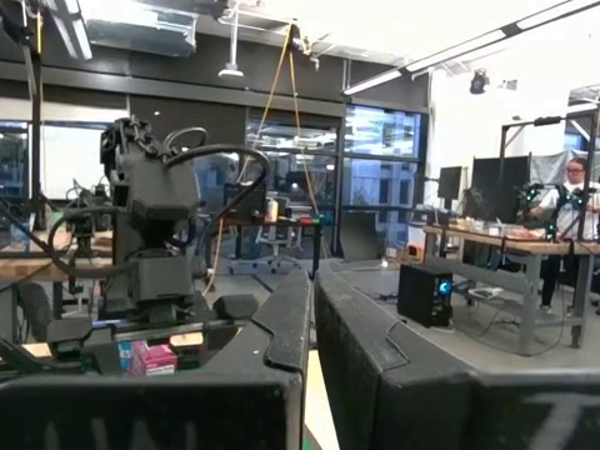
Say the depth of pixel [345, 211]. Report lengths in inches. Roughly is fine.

197

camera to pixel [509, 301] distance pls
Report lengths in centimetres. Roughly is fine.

339

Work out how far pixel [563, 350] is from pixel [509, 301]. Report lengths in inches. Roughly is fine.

26

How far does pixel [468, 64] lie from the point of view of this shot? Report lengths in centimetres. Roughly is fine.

504

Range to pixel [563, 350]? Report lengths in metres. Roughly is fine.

2.78

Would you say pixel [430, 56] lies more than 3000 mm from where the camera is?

yes

